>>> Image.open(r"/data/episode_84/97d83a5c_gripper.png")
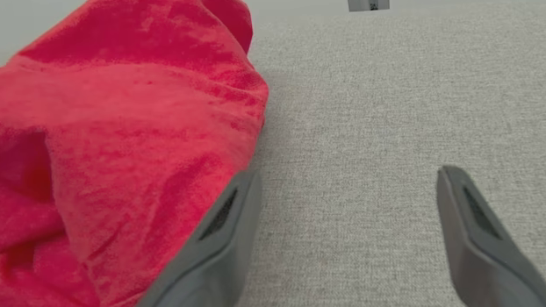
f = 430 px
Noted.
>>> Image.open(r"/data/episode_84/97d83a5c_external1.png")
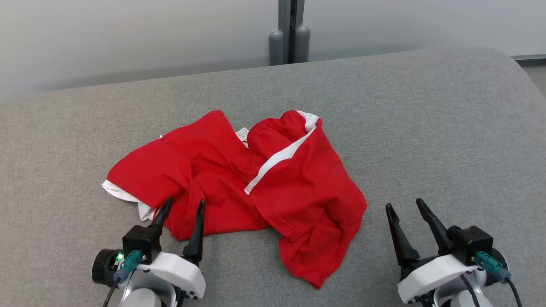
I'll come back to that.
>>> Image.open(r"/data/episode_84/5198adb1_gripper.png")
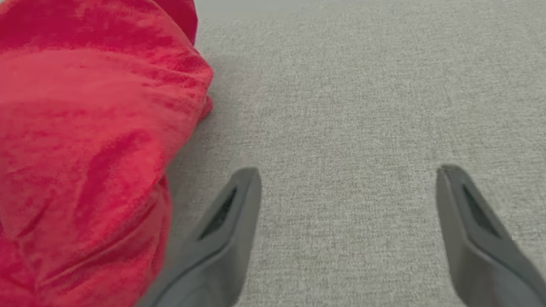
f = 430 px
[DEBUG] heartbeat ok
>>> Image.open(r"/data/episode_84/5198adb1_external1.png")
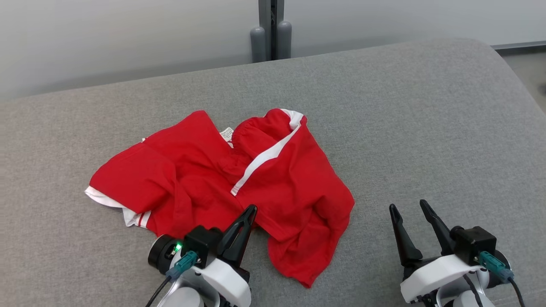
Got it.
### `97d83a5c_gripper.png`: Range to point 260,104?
about 21.5 centimeters

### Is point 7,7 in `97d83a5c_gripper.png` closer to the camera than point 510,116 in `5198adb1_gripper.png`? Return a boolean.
false

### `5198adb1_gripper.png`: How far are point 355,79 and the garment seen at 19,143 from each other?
about 18.0 centimeters

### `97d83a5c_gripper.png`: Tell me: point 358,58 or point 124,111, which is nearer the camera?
point 124,111

